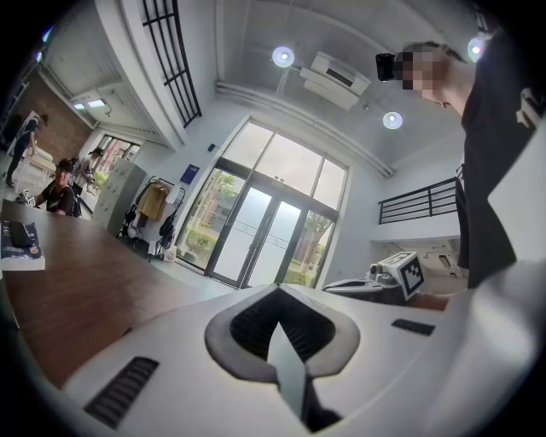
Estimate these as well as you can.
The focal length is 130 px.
Prompt: the depth at the point at 159,172?
A. 2.38 m
B. 3.91 m
Response: A.

Prompt: Report the depth value at the point at 311,141.
A. 1.30 m
B. 3.46 m
C. 2.12 m
D. 0.79 m
Response: B.

Prompt: Could you estimate how far the point at 176,190 is from the camera?
A. 4.52 m
B. 1.06 m
C. 2.19 m
Response: C.

Prompt: The point at 389,245 is less than 2 m from camera, true?
A. Yes
B. No
Response: B.

Prompt: How far is the point at 374,216 from where the picture was taken?
A. 5.97 m
B. 10.97 m
C. 3.25 m
D. 20.15 m
Response: C.

Prompt: How far are the point at 176,190 and the point at 374,216 from each other?
A. 5.05 m
B. 9.85 m
C. 19.19 m
D. 37.38 m
Response: A.

Prompt: Please report the distance between the lens and the point at 228,260.
A. 1.81 m
B. 0.80 m
C. 2.73 m
D. 1.20 m
Response: C.

